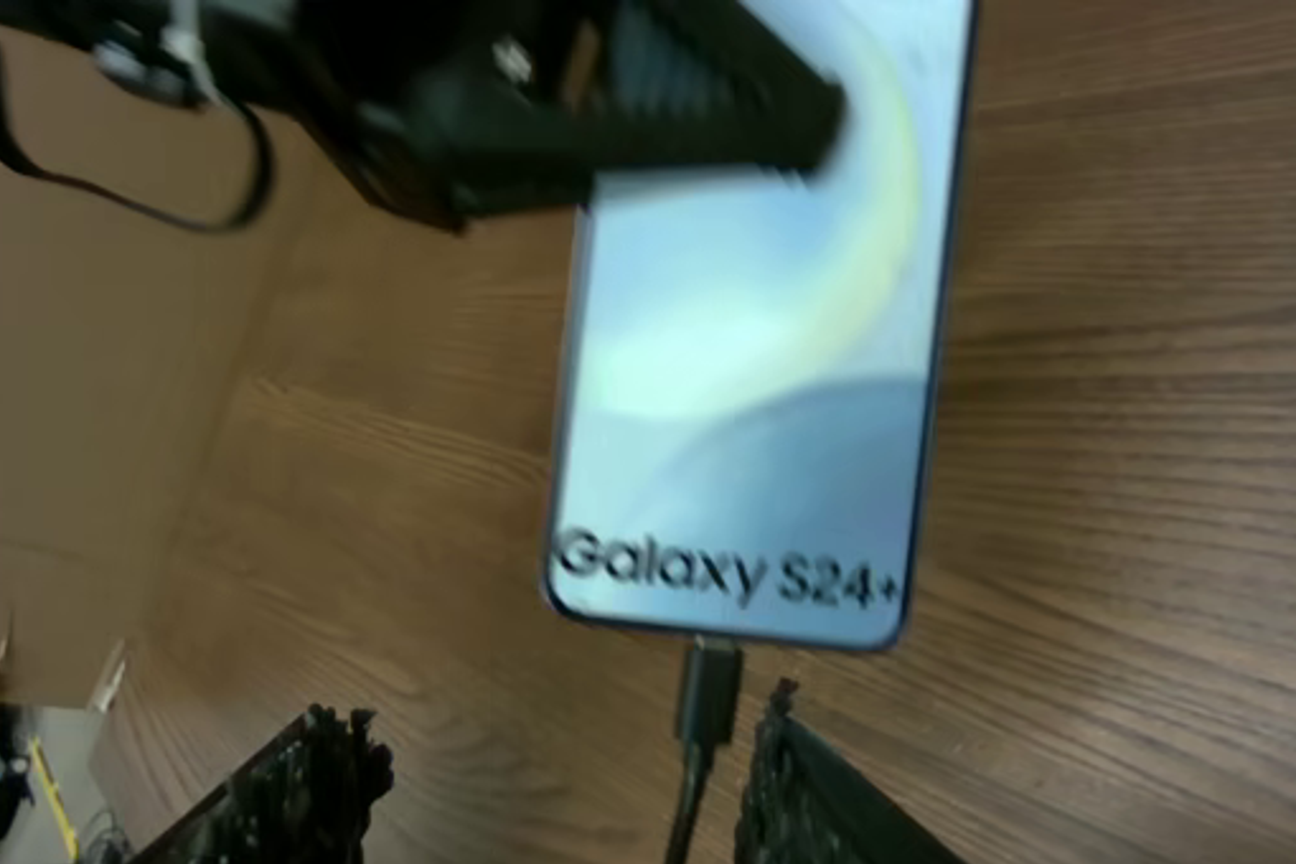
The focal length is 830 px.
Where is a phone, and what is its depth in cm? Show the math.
Location: (743, 430)
Opposite edges: (576, 289), (935, 327)
Size in pixels = √((935 − 576)² + (327 − 289)²) = 361 px
True size ≈ 7.3 cm
Depth = focal length × true size / size in pixels = 830 × 7.3 / 361 = 16.8 cm
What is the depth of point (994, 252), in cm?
36.3
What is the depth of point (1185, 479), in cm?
29.0
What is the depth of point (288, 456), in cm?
74.6
